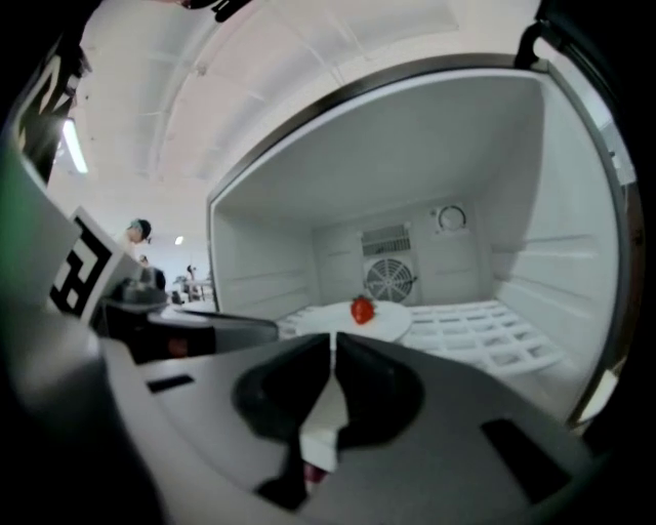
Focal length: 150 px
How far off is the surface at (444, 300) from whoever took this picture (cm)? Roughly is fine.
The camera is 22 cm from the surface at (444, 300).
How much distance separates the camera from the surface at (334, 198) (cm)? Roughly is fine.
Estimated at 21 cm.
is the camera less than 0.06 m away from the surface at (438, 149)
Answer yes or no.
No
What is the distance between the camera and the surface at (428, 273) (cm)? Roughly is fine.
About 23 cm.
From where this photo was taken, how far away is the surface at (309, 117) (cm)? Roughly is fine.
It's 9 cm away.
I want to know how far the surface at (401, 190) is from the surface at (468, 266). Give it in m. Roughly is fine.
approx 0.16 m
